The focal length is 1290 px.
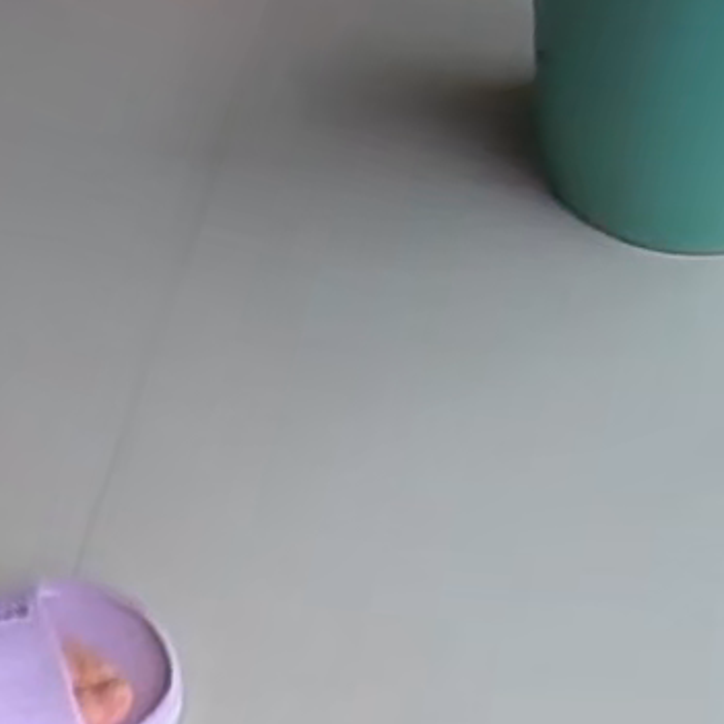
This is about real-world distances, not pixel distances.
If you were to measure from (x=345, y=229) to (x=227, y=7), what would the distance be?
0.762 ft

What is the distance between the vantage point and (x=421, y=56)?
3.228ft

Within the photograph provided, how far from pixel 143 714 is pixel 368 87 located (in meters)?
0.543

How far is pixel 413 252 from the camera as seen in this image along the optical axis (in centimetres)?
103.3

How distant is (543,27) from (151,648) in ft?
1.528

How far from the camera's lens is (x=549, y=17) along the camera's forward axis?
0.826m

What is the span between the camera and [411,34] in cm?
100.3

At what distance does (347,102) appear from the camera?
101.7 cm

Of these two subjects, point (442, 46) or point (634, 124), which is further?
point (442, 46)

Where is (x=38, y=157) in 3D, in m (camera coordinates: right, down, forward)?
(-0.271, -0.172, 1.090)

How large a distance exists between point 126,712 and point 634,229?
470 mm

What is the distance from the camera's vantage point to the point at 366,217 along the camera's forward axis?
1043 mm

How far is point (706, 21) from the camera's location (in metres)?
0.711

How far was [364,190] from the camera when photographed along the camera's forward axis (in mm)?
1031

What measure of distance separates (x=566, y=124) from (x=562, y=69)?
42mm

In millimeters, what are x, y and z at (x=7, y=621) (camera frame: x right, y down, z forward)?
(-174, 127, 655)

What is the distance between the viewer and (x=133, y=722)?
2.085ft

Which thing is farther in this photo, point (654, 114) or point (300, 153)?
point (300, 153)

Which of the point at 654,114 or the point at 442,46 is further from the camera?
the point at 442,46

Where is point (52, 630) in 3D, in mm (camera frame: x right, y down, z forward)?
(-153, 133, 661)

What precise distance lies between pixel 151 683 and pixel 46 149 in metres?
0.574
